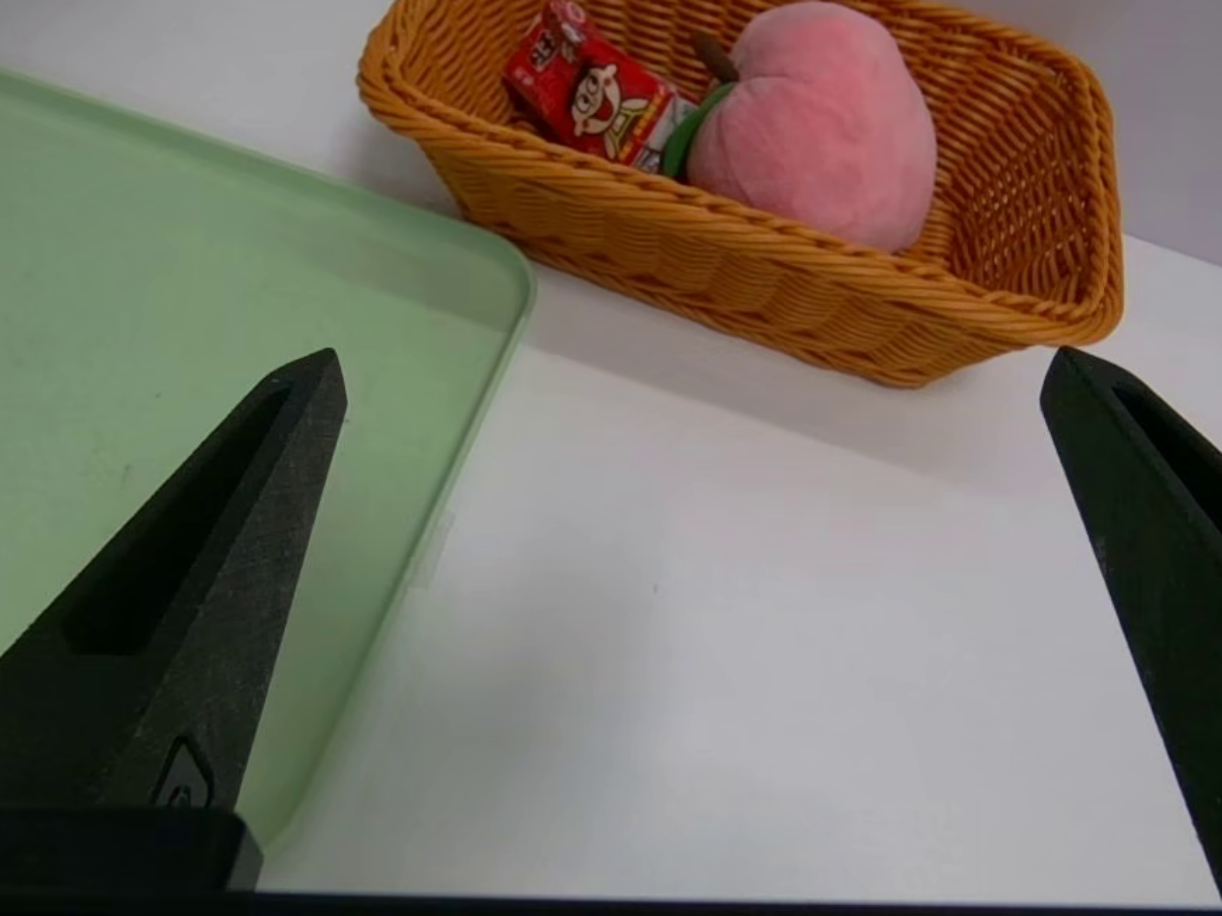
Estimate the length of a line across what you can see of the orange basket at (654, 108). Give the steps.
True size ≈ 29.0 cm
Edge pixels: (386, 18), (1121, 265)
Apparent size = sqrt((1121 - 386)^2 + (265 - 18)^2) = 775 px
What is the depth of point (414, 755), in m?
0.279
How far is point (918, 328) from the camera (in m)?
0.342
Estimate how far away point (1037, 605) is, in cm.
35.0
